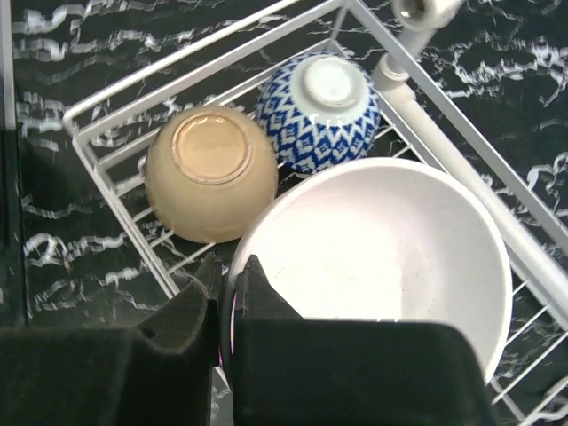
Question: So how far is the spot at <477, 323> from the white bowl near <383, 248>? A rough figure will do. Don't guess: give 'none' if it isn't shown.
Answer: 0.05 meters

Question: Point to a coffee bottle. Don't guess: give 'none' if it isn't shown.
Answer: none

